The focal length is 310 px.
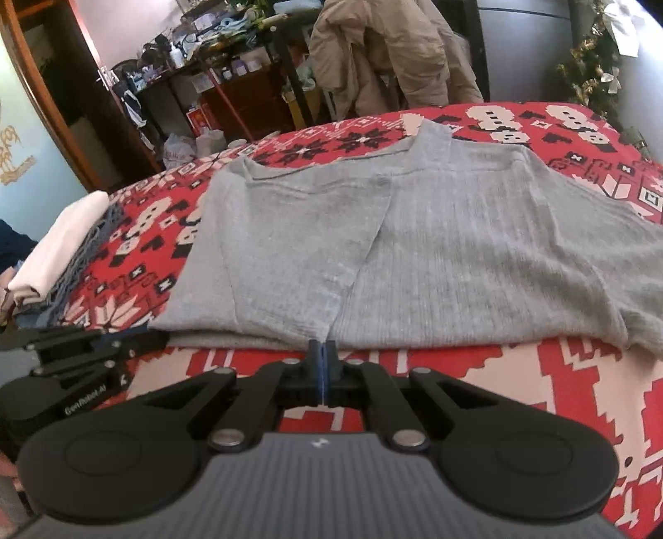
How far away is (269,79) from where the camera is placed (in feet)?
4.80

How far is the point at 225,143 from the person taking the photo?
1.81 metres

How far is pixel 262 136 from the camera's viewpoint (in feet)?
5.60

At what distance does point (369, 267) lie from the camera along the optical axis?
20.3cm

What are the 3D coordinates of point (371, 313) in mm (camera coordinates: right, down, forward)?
(32, 24, 180)

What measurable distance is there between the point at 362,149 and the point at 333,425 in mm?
302

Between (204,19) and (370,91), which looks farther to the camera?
(204,19)

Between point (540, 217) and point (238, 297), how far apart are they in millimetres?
223

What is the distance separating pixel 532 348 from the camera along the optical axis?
0.447ft

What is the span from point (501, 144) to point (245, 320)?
28.8 centimetres

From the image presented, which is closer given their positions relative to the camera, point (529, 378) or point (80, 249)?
point (529, 378)

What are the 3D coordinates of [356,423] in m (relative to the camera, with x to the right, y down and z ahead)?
(0.019, 0.078, 0.145)

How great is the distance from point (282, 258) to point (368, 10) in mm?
944

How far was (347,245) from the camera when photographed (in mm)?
218

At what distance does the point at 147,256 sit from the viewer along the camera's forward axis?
0.33m

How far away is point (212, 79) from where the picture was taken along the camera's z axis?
1464 mm

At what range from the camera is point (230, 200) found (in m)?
0.30

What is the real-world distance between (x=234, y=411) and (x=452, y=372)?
12.4 cm

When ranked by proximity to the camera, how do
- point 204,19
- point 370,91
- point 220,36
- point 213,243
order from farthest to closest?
point 204,19
point 220,36
point 370,91
point 213,243

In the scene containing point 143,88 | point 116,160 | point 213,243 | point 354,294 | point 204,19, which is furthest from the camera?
point 116,160

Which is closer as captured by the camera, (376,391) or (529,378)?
(376,391)

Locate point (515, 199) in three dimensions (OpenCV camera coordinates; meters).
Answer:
(0.151, -0.057, 0.197)
